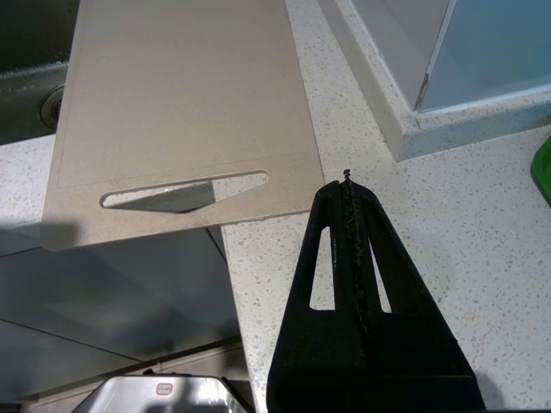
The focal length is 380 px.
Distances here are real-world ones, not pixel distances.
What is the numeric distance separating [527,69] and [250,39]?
12.08 inches

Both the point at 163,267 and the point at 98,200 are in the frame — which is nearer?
the point at 98,200

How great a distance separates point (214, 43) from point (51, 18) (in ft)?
1.33

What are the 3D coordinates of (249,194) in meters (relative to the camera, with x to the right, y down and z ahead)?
(-0.023, -0.011, 0.351)

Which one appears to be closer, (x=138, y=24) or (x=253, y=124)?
(x=253, y=124)

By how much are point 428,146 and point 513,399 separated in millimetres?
214

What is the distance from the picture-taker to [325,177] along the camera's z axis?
352 millimetres

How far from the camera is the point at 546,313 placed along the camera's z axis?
265mm

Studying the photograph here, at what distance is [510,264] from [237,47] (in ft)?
1.23

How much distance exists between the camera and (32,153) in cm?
41.5

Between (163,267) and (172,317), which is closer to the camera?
(163,267)

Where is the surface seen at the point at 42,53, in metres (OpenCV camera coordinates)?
(-0.432, -0.285, 0.744)

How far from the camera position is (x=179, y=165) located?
1.249 feet

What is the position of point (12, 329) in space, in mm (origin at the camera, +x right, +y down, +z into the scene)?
(-390, 183, 596)

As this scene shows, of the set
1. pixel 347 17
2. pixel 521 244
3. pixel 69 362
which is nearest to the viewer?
pixel 521 244

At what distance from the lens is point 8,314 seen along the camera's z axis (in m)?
0.53

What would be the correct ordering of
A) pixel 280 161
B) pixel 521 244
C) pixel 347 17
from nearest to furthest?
pixel 521 244 < pixel 280 161 < pixel 347 17

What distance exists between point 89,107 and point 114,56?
0.08m

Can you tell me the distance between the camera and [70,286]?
0.48m

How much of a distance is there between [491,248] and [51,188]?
408 millimetres

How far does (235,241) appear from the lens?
33.0cm

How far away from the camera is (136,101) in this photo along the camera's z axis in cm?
43.3

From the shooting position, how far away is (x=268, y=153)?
1.227 ft
